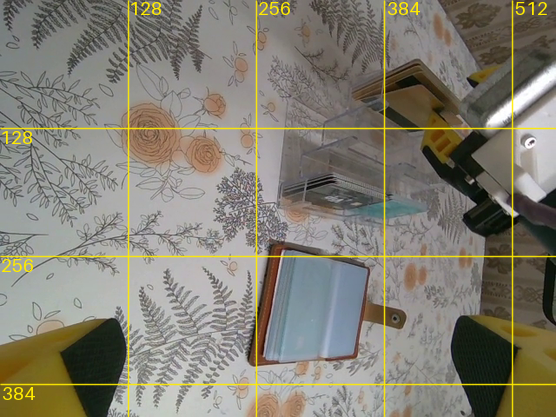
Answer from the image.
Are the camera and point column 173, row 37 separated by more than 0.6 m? No
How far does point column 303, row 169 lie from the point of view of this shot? Point column 303, row 169 sits about 0.293 m away.
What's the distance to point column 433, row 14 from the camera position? Looks like 0.532 m.
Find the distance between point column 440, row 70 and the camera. Depth: 0.557 m.
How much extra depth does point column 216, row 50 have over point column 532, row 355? Around 0.191 m deeper.
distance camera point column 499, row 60 That's 0.715 m.
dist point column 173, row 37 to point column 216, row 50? Around 0.036 m, point to point.
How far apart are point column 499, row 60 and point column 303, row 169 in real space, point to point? About 0.677 m apart.
